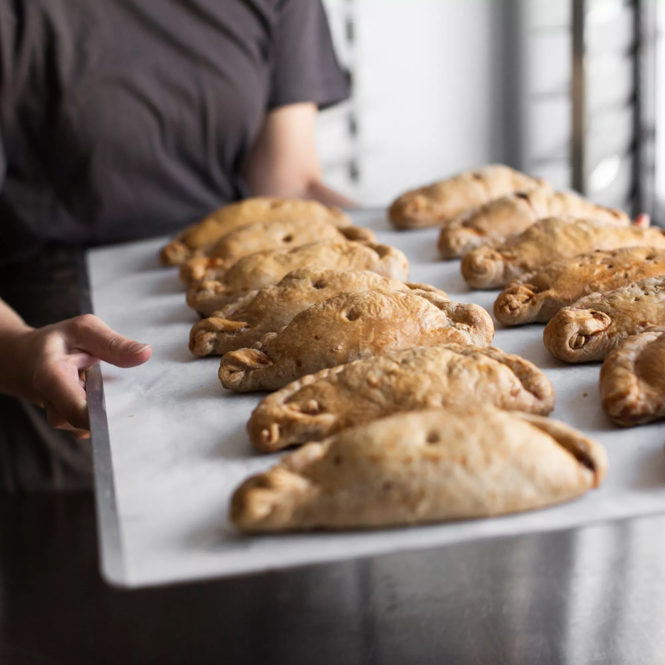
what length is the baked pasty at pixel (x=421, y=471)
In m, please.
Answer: Estimated 0.200m.
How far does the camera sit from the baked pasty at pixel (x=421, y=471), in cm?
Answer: 65.3cm from the camera.
